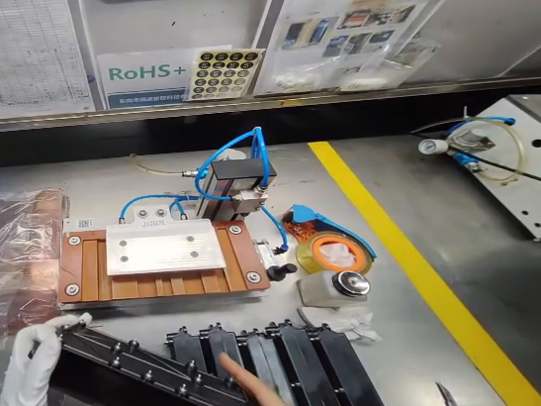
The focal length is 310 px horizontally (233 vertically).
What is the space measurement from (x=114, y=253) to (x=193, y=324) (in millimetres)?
207

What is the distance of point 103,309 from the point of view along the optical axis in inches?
20.03

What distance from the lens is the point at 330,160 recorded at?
83.6cm

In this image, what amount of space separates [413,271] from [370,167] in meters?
0.293

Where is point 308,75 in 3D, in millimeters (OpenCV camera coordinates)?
(70, -293, 585)

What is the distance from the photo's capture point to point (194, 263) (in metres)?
0.474

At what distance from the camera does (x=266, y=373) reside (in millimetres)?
477

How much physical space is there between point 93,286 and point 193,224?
0.194 m

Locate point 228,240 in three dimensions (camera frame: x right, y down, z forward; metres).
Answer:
(-0.065, 0.079, 0.543)

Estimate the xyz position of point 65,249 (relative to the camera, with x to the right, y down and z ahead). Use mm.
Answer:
(-304, 108, 440)

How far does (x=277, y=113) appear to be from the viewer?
2.038m

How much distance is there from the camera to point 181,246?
1.572 feet

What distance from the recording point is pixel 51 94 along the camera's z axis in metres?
0.419

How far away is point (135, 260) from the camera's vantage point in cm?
44.4

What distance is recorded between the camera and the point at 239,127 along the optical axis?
7.022 feet
